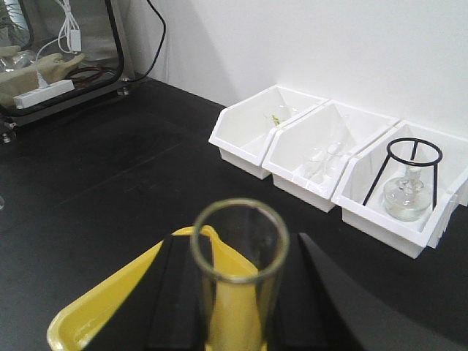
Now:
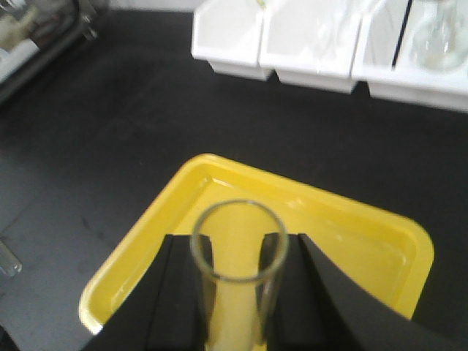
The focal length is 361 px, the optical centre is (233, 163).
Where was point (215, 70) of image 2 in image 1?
[222, 157]
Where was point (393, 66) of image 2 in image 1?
[365, 203]
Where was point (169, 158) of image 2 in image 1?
[163, 219]
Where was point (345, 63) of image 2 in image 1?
[329, 188]
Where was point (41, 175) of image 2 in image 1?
[42, 199]
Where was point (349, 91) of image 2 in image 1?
[326, 210]
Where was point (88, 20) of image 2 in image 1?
[125, 80]
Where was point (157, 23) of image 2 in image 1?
[183, 102]
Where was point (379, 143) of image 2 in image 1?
[340, 260]
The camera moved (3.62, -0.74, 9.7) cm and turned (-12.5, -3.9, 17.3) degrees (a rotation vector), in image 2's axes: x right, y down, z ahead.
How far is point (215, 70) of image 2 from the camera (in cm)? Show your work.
Same point in image 1: (222, 157)
Lens distortion: small
With the camera's turn undone = (222, 157) rotated by (12.5, 3.9, -17.3) degrees = (233, 78)
Parallax in x = 233 − 215 = 18 px
Pixels from centre = 233 − 233 = 0 px
Depth = (focal length × move right − pixels from centre × move ahead) ÷ parallax = (361 × 3.62 − 0 × 9.7) ÷ 18 = (1306.82 − 0) ÷ 18 = 1306.82 ÷ 18 = 72.6 cm
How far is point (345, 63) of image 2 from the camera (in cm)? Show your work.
Same point in image 1: (329, 188)
Lens distortion: small
With the camera's turn undone = (329, 188) rotated by (12.5, 3.9, -17.3) degrees = (349, 75)
Parallax in y = 75 − 63 = 12 px
Pixels from centre = 75 − 163 = -88 px
Depth = (focal length × move down − pixels from centre × move ahead) ÷ parallax = (361 × (-0.74) − (-88) × 9.7) ÷ 12 = (-267.14 − (-853.6)) ÷ 12 = 586.46 ÷ 12 = 48.9 cm
